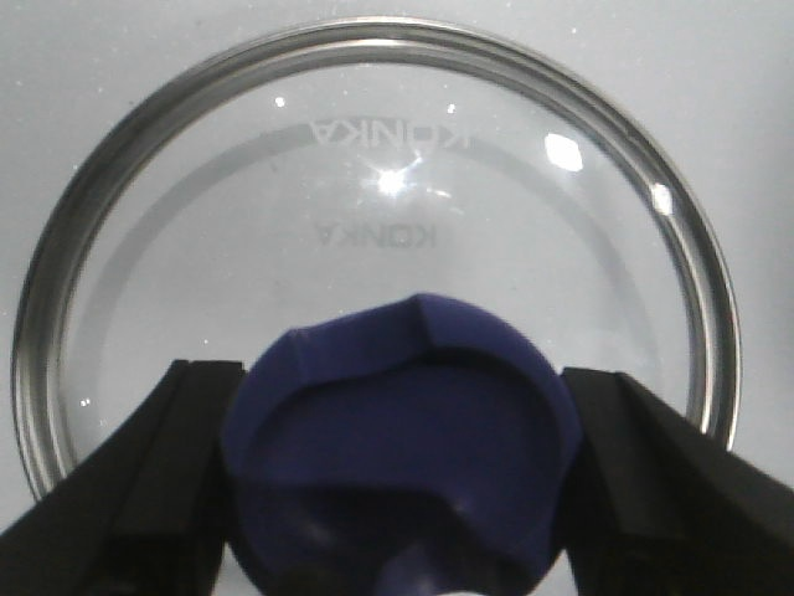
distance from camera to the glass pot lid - 6.6 inches
